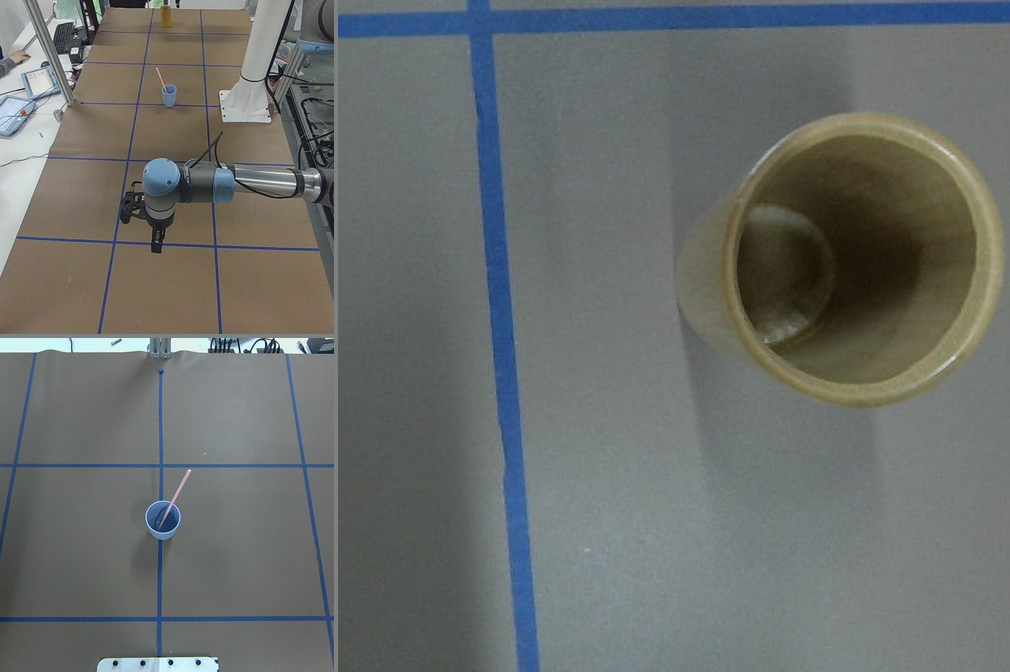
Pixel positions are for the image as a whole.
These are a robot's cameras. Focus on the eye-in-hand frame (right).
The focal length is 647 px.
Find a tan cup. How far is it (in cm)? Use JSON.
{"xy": [857, 258], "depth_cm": 28.0}
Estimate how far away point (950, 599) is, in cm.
33.1
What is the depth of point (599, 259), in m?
0.30
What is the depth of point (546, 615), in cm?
31.2
